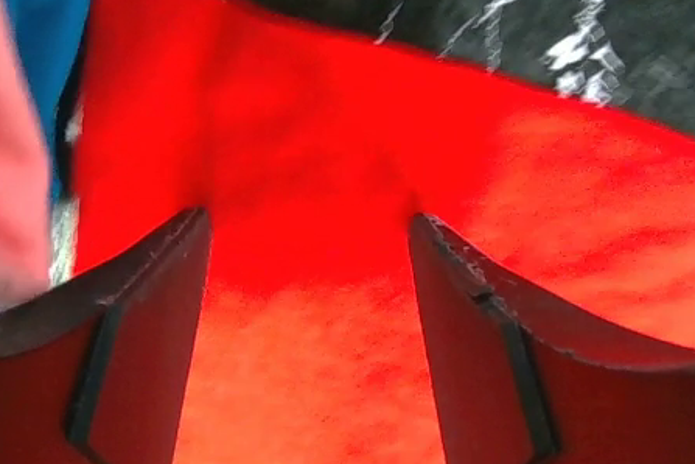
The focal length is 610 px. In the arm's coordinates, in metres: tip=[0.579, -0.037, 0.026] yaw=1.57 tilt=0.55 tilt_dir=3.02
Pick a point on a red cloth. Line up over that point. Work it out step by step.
Red cloth: pixel (311, 137)
Going straight down, the gripper lands at: (307, 216)
Error right in the picture ≈ 0.001 m
Error up in the picture ≈ 0.021 m
Picture right, in the arm's axes = (cos(yaw), sin(yaw)) = (cos(1.57), sin(1.57)) = (0.001, 1.000)
Picture up, in the arm's axes = (-sin(yaw), cos(yaw)) = (-1.000, 0.001)
Move = error right × picture right + error up × picture up = 0.001 × (0.001, 1.000) + 0.021 × (-1.000, 0.001) = (-0.021, 0.001) m
Target = tip + move = (0.579, -0.037) + (-0.021, 0.001) = (0.558, -0.036) m
Distance to move = √((-0.021)² + 0.001²) = 0.021 m
Lined up to begin with (within 0.02 m)? 0.021 ≥ 0.02, so no
